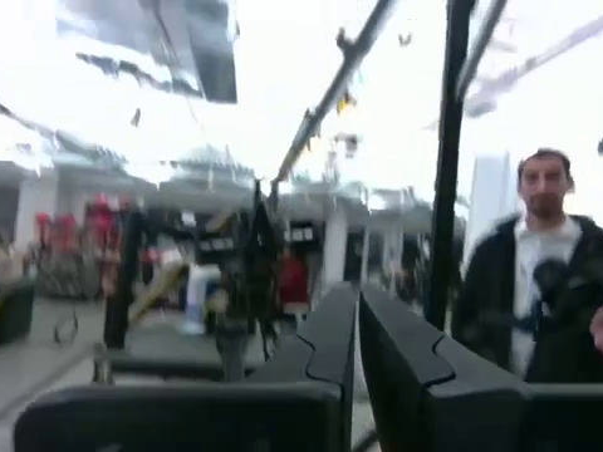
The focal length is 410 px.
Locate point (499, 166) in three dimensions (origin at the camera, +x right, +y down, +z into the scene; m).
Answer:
(1.498, -0.451, 3.002)

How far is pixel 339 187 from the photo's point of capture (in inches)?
154.47

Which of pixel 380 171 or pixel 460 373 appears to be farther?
pixel 380 171

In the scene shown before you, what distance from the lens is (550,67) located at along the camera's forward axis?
8.618 feet

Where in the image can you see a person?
(486,301)

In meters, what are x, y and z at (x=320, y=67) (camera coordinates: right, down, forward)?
(0.159, -1.266, 3.243)

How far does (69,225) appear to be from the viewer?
4152 millimetres

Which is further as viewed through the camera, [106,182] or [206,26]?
[106,182]

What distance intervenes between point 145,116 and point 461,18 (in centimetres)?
357.8

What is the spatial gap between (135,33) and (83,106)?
1.00 m

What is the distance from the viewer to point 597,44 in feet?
8.02

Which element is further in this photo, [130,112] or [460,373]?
[130,112]

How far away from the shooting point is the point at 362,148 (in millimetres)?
3835

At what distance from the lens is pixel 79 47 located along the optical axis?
3268 millimetres

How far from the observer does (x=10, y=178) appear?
400.7 cm

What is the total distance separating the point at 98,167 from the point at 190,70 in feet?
4.89

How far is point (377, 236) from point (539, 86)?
71.92 inches

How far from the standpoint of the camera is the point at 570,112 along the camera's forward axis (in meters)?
2.72
